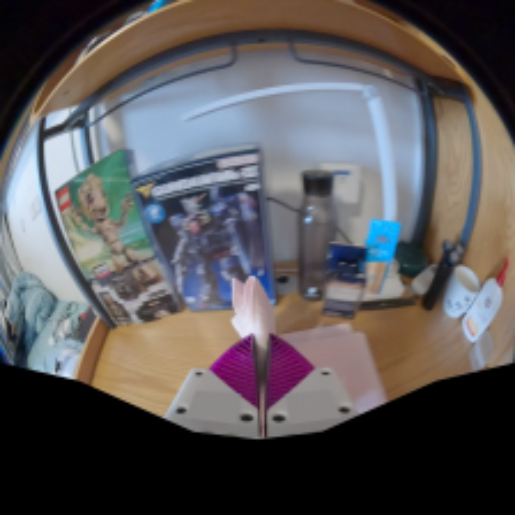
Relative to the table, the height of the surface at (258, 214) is 22 cm.
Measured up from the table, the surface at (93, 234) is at 24 cm.
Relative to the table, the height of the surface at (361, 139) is 31 cm.
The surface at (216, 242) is 18 cm above the table.
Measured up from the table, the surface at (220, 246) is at 17 cm.
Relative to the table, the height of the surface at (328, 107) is 38 cm.
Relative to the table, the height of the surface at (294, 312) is 0 cm.
